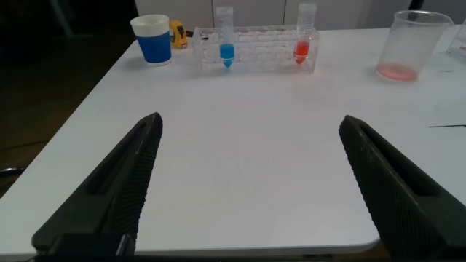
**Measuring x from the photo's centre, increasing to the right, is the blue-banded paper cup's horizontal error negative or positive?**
negative

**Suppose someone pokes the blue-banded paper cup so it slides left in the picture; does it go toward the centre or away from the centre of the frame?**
away from the centre

